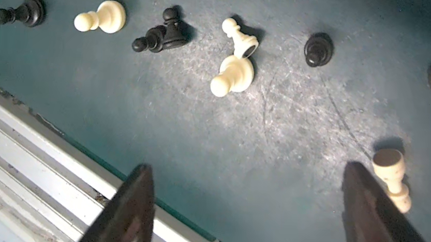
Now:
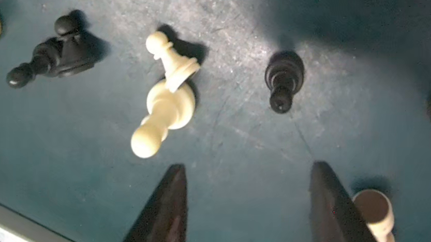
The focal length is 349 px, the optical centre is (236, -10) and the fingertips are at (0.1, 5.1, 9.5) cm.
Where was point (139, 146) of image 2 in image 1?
[216, 87]
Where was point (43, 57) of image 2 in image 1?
[153, 36]
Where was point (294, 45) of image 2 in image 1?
[326, 29]
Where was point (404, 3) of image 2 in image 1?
out of view
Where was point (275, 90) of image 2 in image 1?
[311, 58]
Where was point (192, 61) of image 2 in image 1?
[253, 37]
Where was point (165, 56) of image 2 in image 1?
[234, 34]
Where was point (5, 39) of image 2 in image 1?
[127, 26]
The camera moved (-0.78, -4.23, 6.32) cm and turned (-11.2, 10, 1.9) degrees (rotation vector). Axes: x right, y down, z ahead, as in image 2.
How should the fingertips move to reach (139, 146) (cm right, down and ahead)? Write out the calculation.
Match in image 1: (216, 87)
Lens distortion: small
With the camera's turn undone = (216, 87) rotated by (11.2, -10, -1.9) degrees = (157, 19)
Disparity in y = 19 - 146 = -127 px
Pixels from centre = 19 - (-10) = 29 px
Depth = (focal length × move down - pixels from centre × move ahead) / disparity = (349 × (-4.23) - 29 × 6.32) / (-127) = (-1476.27 - 183.28) / (-127) = -1659.55 / (-127) = 13.1 cm
Right of the camera ≈ -3.6 cm
Down from the camera ≈ 5.5 cm
From the fingertips = (right, down, depth) - fingertips = (-3.6, 5.5, 13.1) - (0.1, 5.1, 9.5) = (-3.7, 0.4, 3.6) cm
Would closing now pinch that exact spot? no
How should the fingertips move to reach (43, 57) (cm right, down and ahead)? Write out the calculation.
Match in image 1: (153, 36)
Lens distortion: small
With the camera's turn undone = (153, 36) rotated by (11.2, -10, -1.9) degrees = (86, -28)
Disparity in y = -28 - 57 = -85 px
Pixels from centre = -28 - (-10) = -18 px
Depth = (focal length × move down - pixels from centre × move ahead) / disparity = (349 × (-4.23) - (-18) × 6.32) / (-85) = (-1476.27 - (-113.76)) / (-85) = -1362.51 / (-85) = 16.0 cm
Right of the camera ≈ -8.8 cm
Down from the camera ≈ 2.9 cm
From the fingertips = (right, down, depth) - fingertips = (-8.8, 2.9, 16.0) - (0.1, 5.1, 9.5) = (-8.9, -2.2, 6.5) cm
Would closing now pinch that exact spot? no
